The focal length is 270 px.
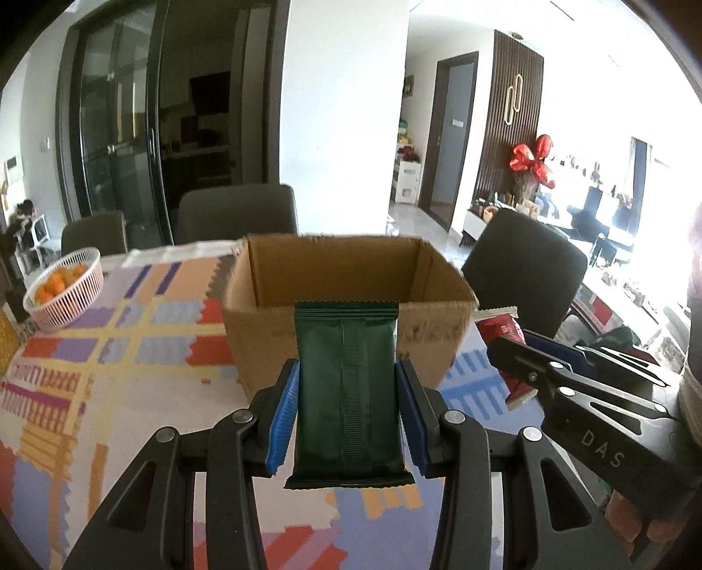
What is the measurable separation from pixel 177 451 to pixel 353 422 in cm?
7.1

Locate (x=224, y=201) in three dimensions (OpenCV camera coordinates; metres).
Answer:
(-0.358, -0.281, 0.692)

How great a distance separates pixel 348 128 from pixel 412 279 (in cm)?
111.8

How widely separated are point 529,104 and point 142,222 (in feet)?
10.911

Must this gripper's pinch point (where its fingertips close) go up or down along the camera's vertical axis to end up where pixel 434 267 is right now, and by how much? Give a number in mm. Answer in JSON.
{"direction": "up", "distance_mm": 73}

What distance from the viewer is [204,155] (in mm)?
2551

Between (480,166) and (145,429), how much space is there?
270.4 cm

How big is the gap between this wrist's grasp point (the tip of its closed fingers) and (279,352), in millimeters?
115

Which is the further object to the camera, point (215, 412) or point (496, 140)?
point (496, 140)

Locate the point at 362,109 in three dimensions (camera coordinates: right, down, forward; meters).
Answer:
(0.070, -0.927, 1.087)

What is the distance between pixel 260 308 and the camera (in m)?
0.368

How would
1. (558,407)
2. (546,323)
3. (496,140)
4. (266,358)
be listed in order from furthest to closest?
(496,140) > (546,323) > (266,358) > (558,407)

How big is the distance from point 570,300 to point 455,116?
3.151 meters

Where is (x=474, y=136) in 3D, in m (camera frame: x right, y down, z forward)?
(1.198, -1.542, 2.020)

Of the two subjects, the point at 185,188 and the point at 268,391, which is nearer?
the point at 268,391

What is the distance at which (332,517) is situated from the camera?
19.4 centimetres

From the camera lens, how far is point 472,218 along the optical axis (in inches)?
87.28

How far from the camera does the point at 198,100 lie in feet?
7.527

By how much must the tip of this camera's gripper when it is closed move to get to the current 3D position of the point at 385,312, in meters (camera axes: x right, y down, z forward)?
(0.019, -0.028, 0.002)

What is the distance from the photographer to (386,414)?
107 millimetres

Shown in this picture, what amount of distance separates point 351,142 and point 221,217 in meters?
0.827

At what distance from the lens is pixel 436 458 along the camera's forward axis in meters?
0.067

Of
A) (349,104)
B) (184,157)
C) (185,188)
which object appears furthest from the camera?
(185,188)

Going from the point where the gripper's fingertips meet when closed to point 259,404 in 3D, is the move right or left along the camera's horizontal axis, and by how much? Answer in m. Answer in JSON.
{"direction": "left", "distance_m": 0.032}

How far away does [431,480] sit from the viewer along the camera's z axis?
0.227 meters

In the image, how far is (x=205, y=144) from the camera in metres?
2.664
